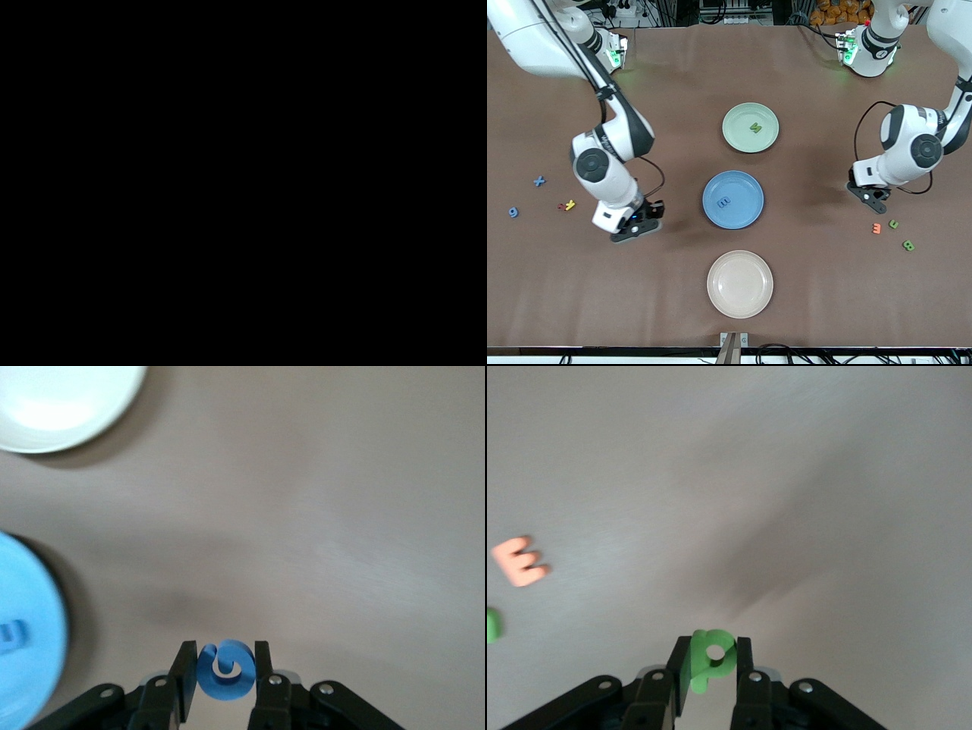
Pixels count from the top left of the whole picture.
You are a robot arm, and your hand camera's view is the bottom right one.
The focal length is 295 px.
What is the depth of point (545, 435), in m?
0.195
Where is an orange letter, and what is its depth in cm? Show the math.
Location: (521, 562)
Endpoints: (506, 540), (535, 581)
Size in pixels = √((535 - 506)² + (581 - 540)²) = 50 px
Real size ≈ 3.3 cm
Distance = focal length × real size / size in pixels = 295 × 3.3 / 50 = 19.5 cm
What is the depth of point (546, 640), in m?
0.219
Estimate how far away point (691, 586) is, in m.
0.221
